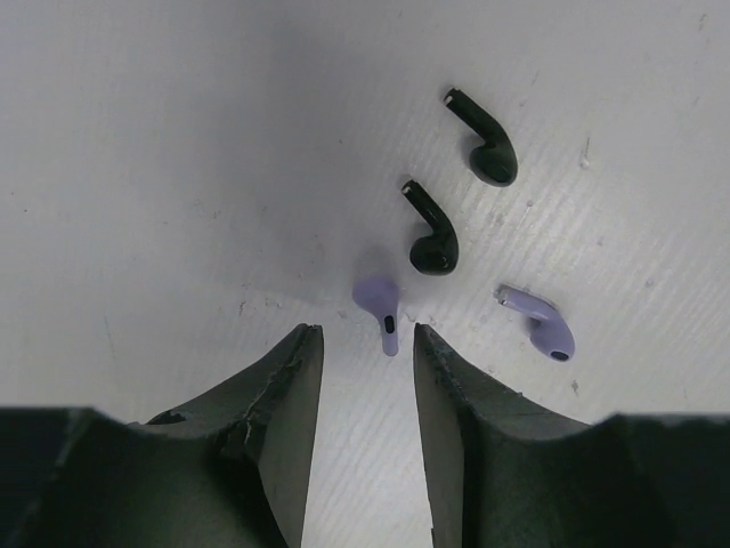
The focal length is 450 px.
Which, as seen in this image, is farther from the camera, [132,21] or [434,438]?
[132,21]

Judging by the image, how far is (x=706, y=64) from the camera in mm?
129

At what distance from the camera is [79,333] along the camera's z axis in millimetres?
172

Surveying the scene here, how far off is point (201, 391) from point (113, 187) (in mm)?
84

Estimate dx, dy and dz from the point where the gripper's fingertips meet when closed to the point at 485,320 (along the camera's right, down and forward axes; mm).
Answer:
(44, -3, 15)

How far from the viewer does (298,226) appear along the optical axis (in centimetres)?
15.2

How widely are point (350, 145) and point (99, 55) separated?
0.080m

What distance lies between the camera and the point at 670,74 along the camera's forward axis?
13.0cm

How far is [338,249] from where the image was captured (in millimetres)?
155

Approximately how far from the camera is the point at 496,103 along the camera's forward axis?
135 millimetres

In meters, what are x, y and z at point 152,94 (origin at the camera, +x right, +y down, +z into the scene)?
(-0.066, -0.057, 0.137)

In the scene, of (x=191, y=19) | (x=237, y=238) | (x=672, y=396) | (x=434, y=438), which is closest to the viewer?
(x=434, y=438)

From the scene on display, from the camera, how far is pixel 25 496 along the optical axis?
30 millimetres

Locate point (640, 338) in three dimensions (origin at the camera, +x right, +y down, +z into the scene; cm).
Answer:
(10.3, 2.2, 16.6)

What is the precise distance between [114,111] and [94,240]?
0.151ft

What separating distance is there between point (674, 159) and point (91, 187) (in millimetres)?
190

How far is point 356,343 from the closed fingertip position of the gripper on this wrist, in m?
0.022

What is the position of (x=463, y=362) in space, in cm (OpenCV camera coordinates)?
(2.3, 2.0, 10.6)

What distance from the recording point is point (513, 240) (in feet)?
0.499

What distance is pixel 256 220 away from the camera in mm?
152

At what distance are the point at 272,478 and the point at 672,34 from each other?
0.510 feet

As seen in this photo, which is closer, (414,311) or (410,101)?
(410,101)

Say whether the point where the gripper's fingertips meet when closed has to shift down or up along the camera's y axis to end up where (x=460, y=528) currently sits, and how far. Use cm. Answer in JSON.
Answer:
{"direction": "down", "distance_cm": 2.2}

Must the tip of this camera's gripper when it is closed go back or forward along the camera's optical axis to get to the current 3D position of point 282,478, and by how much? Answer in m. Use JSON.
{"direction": "back", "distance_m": 0.062}

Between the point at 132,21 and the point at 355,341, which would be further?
the point at 355,341

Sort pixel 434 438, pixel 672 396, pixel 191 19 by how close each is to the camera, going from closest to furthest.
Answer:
pixel 434 438 → pixel 191 19 → pixel 672 396

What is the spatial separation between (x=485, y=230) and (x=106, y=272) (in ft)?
0.445
